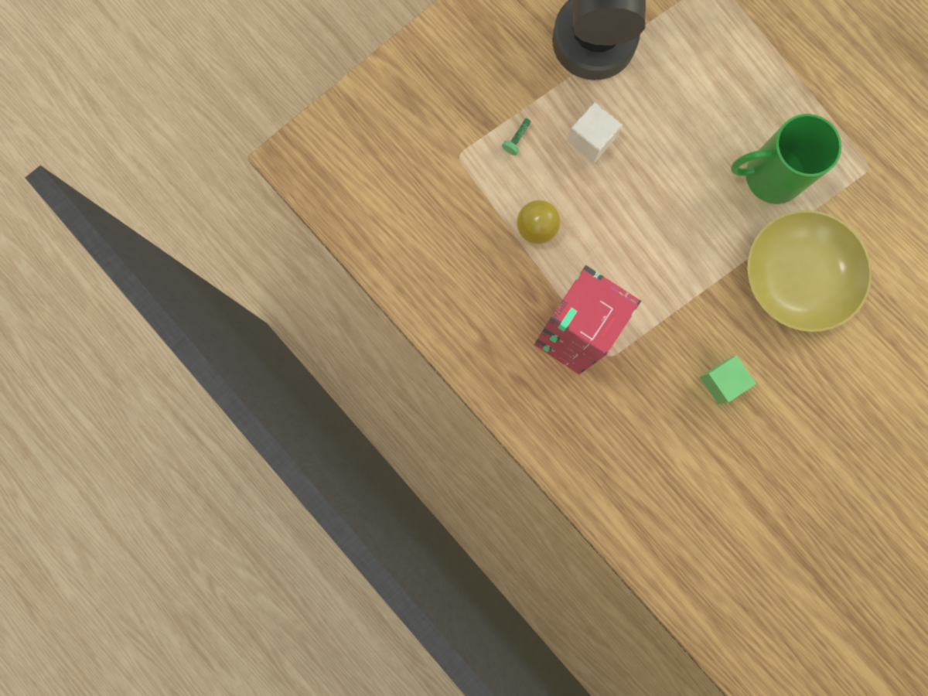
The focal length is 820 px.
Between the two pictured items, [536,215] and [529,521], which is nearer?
[536,215]

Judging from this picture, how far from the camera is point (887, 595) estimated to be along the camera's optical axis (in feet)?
3.370

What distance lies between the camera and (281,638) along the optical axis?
170.4 centimetres

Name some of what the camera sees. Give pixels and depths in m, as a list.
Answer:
- cube [594,132]: 1.058 m
- ball [538,222]: 1.033 m

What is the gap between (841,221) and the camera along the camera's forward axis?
106.1 centimetres

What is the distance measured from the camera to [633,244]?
108.7cm

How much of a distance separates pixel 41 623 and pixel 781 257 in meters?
1.595

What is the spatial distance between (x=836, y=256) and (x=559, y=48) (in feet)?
1.494

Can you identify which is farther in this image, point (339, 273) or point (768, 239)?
point (339, 273)

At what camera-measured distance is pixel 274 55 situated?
1876 mm

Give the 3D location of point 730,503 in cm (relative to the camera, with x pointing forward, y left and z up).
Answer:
(104.2, -33.7, -19.6)

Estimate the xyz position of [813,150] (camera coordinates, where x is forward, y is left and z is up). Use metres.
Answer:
(1.055, -0.449, 0.253)

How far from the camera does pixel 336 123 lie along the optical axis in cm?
110.9

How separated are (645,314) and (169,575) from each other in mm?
1190

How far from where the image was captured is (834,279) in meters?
1.077

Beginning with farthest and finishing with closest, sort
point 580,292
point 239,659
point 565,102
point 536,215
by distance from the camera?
point 239,659 > point 565,102 > point 536,215 > point 580,292

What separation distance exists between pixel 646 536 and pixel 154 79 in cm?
151.0

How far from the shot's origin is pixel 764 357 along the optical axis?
3.501 feet
